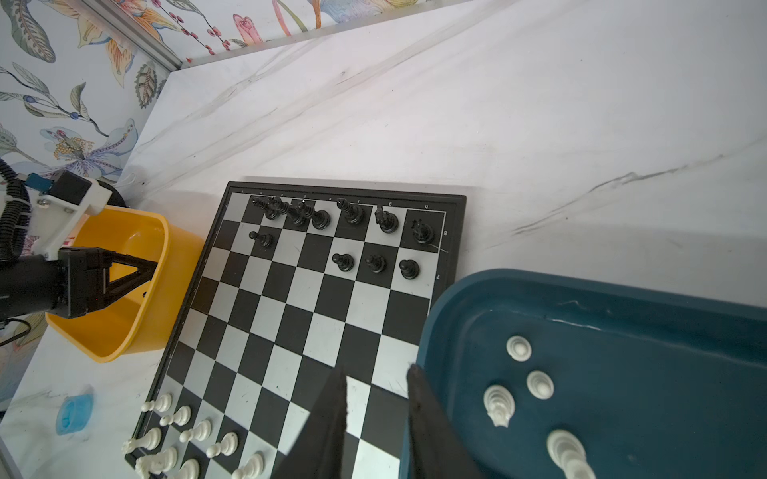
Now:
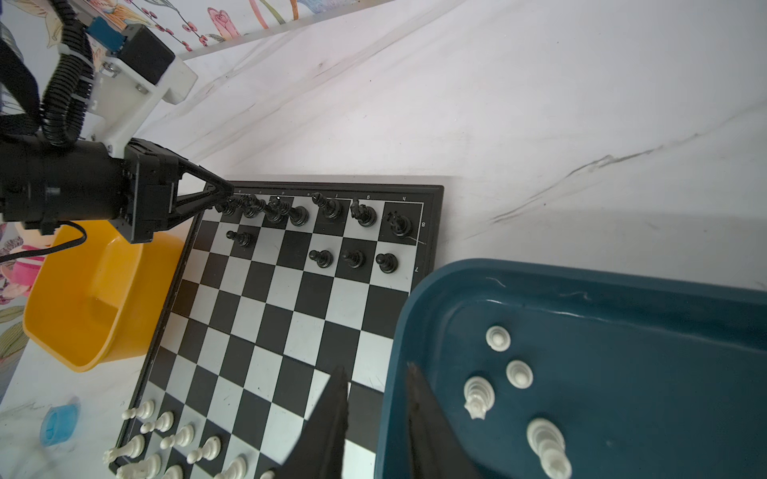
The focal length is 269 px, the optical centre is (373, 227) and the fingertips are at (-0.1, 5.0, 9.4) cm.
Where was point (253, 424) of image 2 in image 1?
[270, 422]
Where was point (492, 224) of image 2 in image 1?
[514, 235]
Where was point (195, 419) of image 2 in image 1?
[213, 414]
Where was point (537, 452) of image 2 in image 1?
[559, 462]
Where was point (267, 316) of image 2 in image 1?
[287, 316]
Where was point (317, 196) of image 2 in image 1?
[341, 201]
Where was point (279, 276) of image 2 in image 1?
[299, 277]
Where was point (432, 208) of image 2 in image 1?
[455, 217]
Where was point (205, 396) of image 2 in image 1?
[223, 393]
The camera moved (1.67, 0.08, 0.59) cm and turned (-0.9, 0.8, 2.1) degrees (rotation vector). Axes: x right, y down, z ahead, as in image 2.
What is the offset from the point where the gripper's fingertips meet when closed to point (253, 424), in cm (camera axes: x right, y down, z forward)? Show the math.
Same point in image 1: (270, 422)
Lens distortion: small
Without the rotation = (270, 422) rotated by (0.9, -0.8, -2.1) degrees = (274, 420)
Parallax in x = 274 − 253 = 21 px
Pixels from centre = 274 − 373 = -99 px
Depth = (focal length × move right − pixels from centre × move ahead) / parallax = (269 × 1.67 − (-99) × 0.59) / 21 = (449.23 − (-58.41)) / 21 = 507.64 / 21 = 24.2 cm
Right of the camera ≈ -10.8 cm
Down from the camera ≈ 16.8 cm
Offset = (right, down, depth) − fingertips = (-10.8, 16.8, 24.2) − (-0.1, 5.0, 9.4) = (-10.7, 11.8, 14.8) cm
Is that point where the fingertips would close? no
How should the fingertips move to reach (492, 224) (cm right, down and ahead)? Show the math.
Same point in image 1: (514, 235)
Lens distortion: small
Without the rotation = (514, 235) rotated by (0.9, -0.8, -2.1) degrees = (509, 226)
Parallax in x = 509 − 492 = 17 px
Pixels from centre = 509 − 373 = 136 px
Depth = (focal length × move right − pixels from centre × move ahead) / parallax = (269 × 1.67 − 136 × 0.59) / 17 = (449.23 − 80.24) / 17 = 368.99 / 17 = 21.7 cm
Right of the camera = (x − centre x) × depth / focal length = (492 − 373) × 21.7 / 269 = 9.6 cm
Down from the camera = (y − centre y) × depth / focal length = (224 − 227) × 21.7 / 269 = -0.2 cm
Offset = (right, down, depth) − fingertips = (9.6, -0.2, 21.7) − (-0.1, 5.0, 9.4) = (9.7, -5.2, 12.3) cm
Is that point where the fingertips would close? no
